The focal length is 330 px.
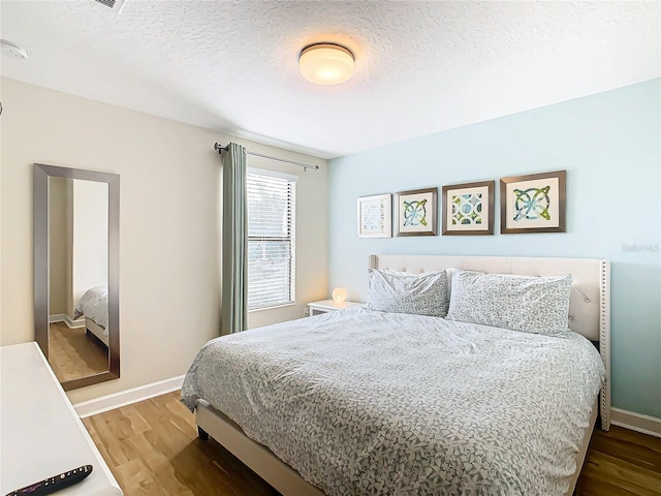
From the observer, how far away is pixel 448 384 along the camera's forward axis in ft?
4.72

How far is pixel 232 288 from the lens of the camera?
3.33 metres

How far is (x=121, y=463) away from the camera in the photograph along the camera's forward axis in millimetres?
2008

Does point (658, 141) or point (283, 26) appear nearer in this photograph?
point (283, 26)

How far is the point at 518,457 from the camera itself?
3.41ft

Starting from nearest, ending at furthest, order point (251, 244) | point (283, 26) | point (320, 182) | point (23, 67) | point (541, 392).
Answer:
point (541, 392) → point (283, 26) → point (23, 67) → point (251, 244) → point (320, 182)

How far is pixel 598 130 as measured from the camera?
2.54 m

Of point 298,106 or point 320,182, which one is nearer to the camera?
point 298,106

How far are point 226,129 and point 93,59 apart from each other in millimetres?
1354

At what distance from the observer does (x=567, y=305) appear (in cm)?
229

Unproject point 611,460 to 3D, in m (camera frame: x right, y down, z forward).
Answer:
(1.74, 1.32, 2.06)

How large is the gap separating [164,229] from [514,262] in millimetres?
3126

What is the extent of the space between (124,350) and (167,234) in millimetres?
1058

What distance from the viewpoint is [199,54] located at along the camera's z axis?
201 cm

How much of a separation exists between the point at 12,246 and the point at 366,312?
2.71 meters

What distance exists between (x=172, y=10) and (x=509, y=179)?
276 cm

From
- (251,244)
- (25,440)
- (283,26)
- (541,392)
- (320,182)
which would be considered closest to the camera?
(25,440)

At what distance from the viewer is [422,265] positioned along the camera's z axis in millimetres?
3463

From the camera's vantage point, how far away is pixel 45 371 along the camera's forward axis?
5.25 ft

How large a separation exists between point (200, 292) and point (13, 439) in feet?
7.69

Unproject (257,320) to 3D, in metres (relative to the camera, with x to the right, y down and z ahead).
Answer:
(-0.84, 0.84, 3.82)

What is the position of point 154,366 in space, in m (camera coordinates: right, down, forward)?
(-1.58, 1.06, 2.98)

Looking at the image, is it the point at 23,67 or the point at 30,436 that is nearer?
the point at 30,436
